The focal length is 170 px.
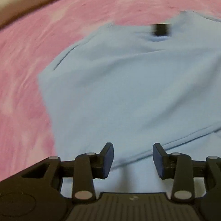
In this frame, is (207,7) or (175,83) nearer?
(175,83)

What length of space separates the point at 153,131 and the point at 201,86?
10.3cm

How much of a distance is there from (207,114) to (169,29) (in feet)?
0.61

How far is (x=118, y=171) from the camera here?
0.694 feet

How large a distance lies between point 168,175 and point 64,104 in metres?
0.21

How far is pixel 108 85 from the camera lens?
0.883 ft

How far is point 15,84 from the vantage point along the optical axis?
1.022 feet

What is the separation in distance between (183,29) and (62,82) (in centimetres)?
25.5

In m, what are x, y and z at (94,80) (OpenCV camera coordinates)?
(-0.027, -0.048, 0.277)

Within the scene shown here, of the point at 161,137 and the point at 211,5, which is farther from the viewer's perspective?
the point at 211,5

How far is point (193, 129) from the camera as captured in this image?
0.21m

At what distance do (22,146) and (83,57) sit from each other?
187 mm

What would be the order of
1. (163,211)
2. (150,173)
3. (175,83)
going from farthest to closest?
1. (175,83)
2. (150,173)
3. (163,211)

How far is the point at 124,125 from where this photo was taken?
23.7cm

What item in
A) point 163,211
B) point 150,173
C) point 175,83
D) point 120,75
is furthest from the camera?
point 120,75

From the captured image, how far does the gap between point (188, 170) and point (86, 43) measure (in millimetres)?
295

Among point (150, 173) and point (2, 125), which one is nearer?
point (150, 173)

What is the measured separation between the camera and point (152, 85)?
254 mm

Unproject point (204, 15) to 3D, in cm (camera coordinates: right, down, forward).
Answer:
(20.5, -21.9, 30.4)

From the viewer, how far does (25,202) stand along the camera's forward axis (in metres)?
0.06

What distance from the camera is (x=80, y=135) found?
0.800 ft

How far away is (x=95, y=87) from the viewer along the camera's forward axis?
272 millimetres

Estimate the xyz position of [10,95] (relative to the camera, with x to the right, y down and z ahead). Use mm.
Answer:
(-202, -29, 304)
